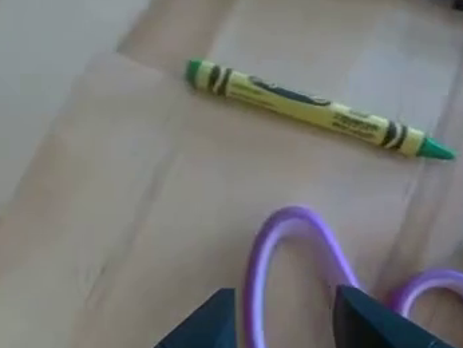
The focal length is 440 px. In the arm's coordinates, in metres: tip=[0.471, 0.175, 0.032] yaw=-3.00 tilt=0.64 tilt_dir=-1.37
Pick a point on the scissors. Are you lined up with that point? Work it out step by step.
Scissors: pixel (308, 324)
Going straight down, the gripper lands at: (278, 316)
Error right in the picture ≈ 0.010 m
Error up in the picture ≈ -0.002 m
Picture right, in the arm's axes = (cos(yaw), sin(yaw)) = (cos(-3.00), sin(-3.00)) = (-0.990, -0.141)
Picture up, in the arm's axes = (-sin(yaw), cos(yaw)) = (0.141, -0.990)
Move = error right * picture right + error up * picture up = 0.010 * (-0.990, -0.141) + (-0.002) * (0.141, -0.990) = (-0.010, 0.001) m
Target = tip + move = (0.471, 0.175) + (-0.010, 0.001) = (0.461, 0.176) m
Length of the move = sqrt((-0.010)^2 + 0.001^2) = 0.010 m
Lined up (within 0.02 m)? 0.010 < 0.02, so yes
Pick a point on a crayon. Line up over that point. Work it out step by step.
Crayon: pixel (321, 111)
Going straight down, the gripper lands at: (278, 316)
Error right in the picture ≈ 0.014 m
Error up in the picture ≈ 0.065 m
Picture right, in the arm's axes = (cos(yaw), sin(yaw)) = (cos(-3.00), sin(-3.00)) = (-0.990, -0.141)
Picture up, in the arm's axes = (-sin(yaw), cos(yaw)) = (0.141, -0.990)
Move = error right * picture right + error up * picture up = 0.014 * (-0.990, -0.141) + 0.065 * (0.141, -0.990) = (-0.005, -0.066) m
Target = tip + move = (0.471, 0.175) + (-0.005, -0.066) = (0.466, 0.109) m
Length of the move = sqrt((-0.005)^2 + (-0.066)^2) = 0.066 m
Lined up before the move (within 0.02 m)? 0.066 >= 0.02, so no
